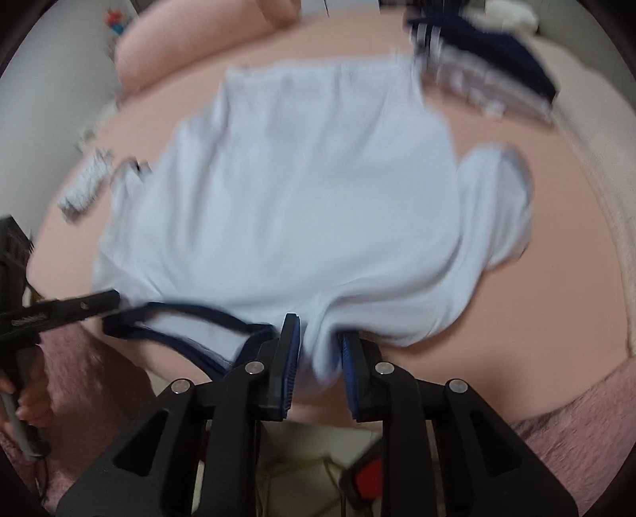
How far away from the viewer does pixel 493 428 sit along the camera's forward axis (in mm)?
44

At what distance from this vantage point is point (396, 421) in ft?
0.17

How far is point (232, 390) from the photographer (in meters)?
0.07

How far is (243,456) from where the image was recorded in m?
0.04

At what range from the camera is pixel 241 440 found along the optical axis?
0.158 feet

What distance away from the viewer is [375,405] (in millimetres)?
65

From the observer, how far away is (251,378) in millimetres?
73

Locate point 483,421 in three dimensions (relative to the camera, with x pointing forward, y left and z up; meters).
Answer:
(0.048, -0.050, -0.048)

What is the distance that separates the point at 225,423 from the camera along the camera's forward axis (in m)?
0.05

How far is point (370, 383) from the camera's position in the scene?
0.07m
